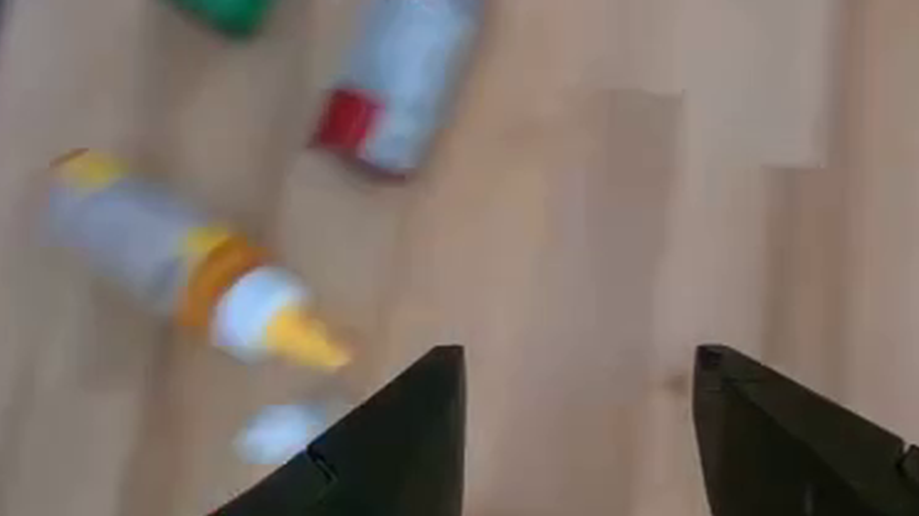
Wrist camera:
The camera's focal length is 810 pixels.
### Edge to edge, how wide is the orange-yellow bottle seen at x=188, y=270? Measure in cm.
3.3cm

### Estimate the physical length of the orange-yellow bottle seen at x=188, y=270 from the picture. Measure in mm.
114mm

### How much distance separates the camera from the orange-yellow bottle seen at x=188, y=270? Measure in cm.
25.3cm

